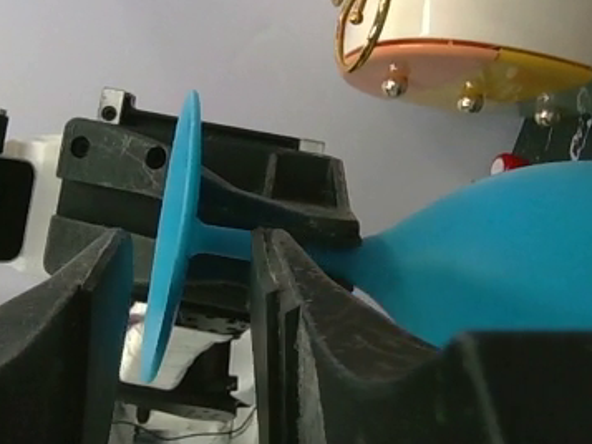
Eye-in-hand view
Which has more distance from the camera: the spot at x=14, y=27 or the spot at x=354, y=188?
From the camera's viewpoint, the farther of the spot at x=354, y=188 and the spot at x=14, y=27 is the spot at x=354, y=188.

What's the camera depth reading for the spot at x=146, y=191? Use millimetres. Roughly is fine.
Looking through the camera, the spot at x=146, y=191 is about 212mm away.

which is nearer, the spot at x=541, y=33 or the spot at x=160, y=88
In this photo, of the spot at x=541, y=33 and the spot at x=160, y=88, the one closer to the camera is the spot at x=541, y=33.

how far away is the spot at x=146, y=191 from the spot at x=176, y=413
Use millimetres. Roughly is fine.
The distance of the spot at x=176, y=413 from the spot at x=146, y=191 is about 424mm.

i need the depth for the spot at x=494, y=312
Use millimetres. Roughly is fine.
The depth of the spot at x=494, y=312 is 154mm.

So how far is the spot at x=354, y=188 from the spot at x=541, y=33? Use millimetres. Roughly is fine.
Straight-line distance, the spot at x=354, y=188 to the spot at x=541, y=33: 363mm.

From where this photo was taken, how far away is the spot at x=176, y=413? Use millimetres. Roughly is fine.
Relative to the camera, the spot at x=176, y=413 sits at a depth of 591mm.

